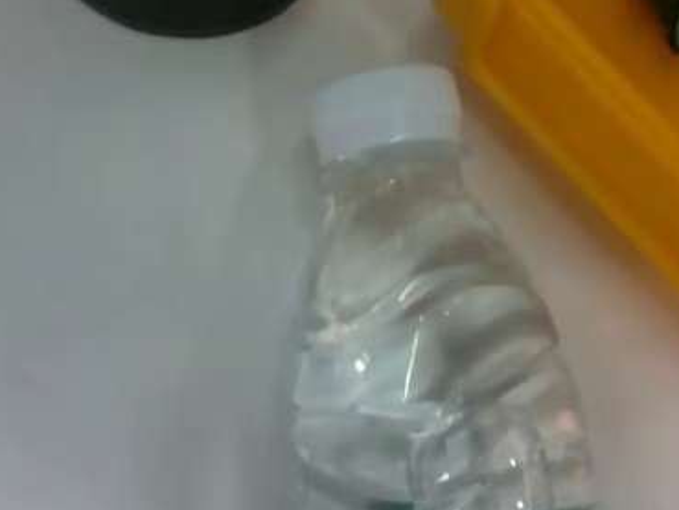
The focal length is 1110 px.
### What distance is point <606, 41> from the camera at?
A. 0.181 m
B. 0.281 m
B

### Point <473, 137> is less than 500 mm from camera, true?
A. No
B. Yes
B

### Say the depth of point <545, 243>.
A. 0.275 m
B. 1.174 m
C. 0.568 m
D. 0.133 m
A

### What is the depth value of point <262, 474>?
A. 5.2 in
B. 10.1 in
B

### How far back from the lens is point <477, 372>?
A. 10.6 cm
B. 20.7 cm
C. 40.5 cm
B

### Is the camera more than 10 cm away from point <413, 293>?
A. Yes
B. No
A

